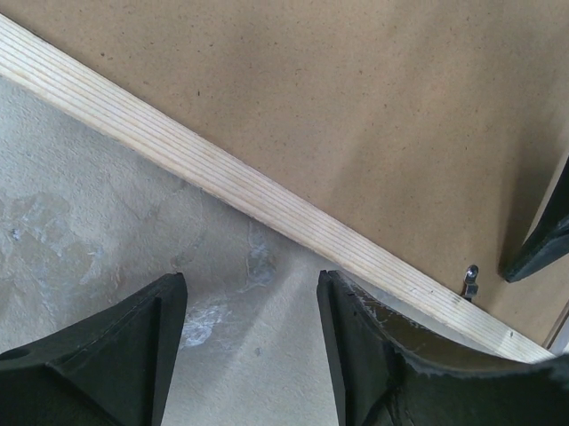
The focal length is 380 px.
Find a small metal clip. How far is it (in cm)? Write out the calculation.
Position in the image: (470, 279)
Edge pixels: (468, 300), (474, 265)
Size in the image = √((474 − 468)² + (300 − 265)²) = 36 px
True size ≈ 1.8 cm
Depth = focal length × true size / size in the image = 380 × 1.8 / 36 = 19.0 cm
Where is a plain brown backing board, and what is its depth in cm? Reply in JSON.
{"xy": [396, 104], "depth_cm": 15.8}
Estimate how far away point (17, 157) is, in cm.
12.4
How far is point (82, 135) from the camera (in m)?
0.129
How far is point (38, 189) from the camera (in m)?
0.128
